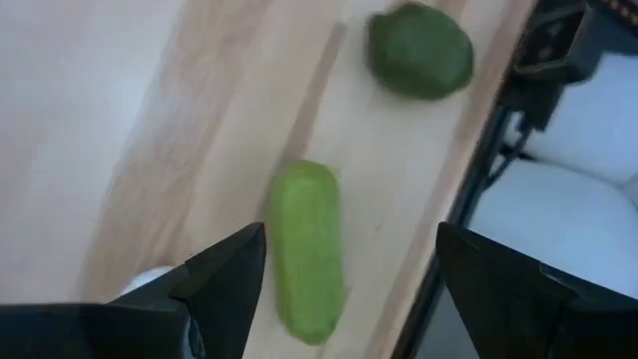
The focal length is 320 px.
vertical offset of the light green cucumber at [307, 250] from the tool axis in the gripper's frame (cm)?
5 down
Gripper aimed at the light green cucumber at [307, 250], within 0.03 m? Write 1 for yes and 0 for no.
0
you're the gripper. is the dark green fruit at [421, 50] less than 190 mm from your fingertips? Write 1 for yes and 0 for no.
1
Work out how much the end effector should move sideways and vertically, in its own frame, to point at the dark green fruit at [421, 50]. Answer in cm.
5 right and 6 up
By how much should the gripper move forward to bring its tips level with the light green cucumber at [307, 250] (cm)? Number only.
7
